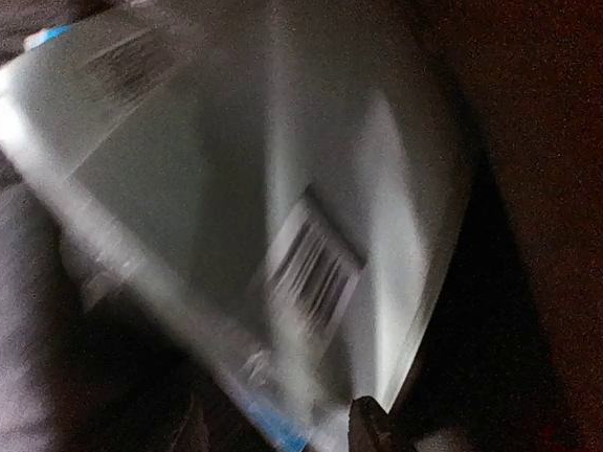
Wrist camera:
1. Depth of the point at (352, 433) from the viewer in mm? Roughly is fine.
89 millimeters
2. the camera and the point at (353, 413) less than 200 millimeters apart? Write 1 for yes and 0 for no.
1
3. If I drew a straight line from the point at (353, 413) to the point at (352, 433), how long would it be in mm? Roughly is fine.
7 millimeters
4. Depth estimate for the point at (370, 427), please. Report lengths in mm. Roughly is fine.
77 millimeters
5. What's the distance from my viewpoint to the point at (357, 406) in mm? Roughly is fine.
88 millimeters
